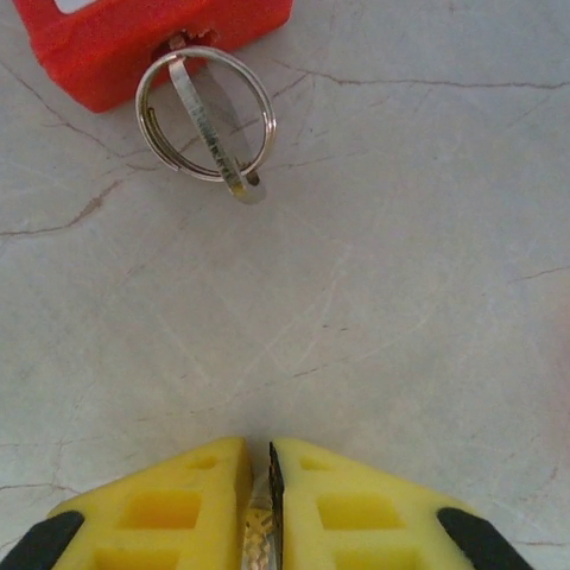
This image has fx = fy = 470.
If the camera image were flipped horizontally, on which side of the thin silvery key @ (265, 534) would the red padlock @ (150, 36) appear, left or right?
Right.
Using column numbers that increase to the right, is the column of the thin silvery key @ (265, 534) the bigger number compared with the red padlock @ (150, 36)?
Yes.
